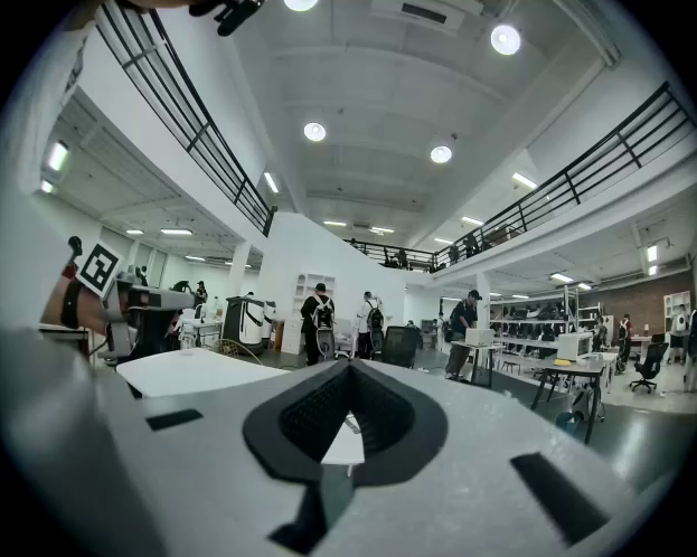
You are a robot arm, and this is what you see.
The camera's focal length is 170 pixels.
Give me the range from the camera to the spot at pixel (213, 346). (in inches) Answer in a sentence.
The estimated depth of the spot at pixel (213, 346) from the camera is 109.7 inches.
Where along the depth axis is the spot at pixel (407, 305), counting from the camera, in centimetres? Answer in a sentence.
From where the picture was taken, the spot at pixel (407, 305) is about 625.8 centimetres away.
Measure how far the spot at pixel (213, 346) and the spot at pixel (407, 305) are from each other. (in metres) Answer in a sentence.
Going straight from the spot at pixel (213, 346) to the spot at pixel (407, 305) covers 6.150 metres.
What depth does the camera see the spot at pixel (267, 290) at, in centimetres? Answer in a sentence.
From where the picture was taken, the spot at pixel (267, 290) is about 405.4 centimetres away.
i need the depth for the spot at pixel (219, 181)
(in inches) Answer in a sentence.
The spot at pixel (219, 181) appears at a camera distance of 102.5 inches.
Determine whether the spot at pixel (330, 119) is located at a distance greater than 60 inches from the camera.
yes
